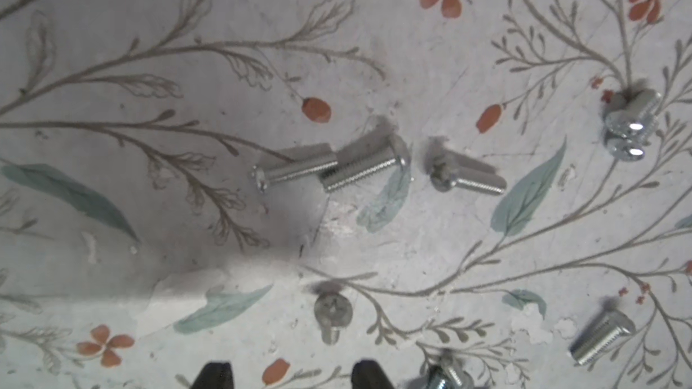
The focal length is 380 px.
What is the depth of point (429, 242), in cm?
11.7
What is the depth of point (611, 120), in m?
0.112
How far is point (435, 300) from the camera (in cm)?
12.6
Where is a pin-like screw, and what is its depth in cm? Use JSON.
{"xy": [319, 163], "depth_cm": 10.2}
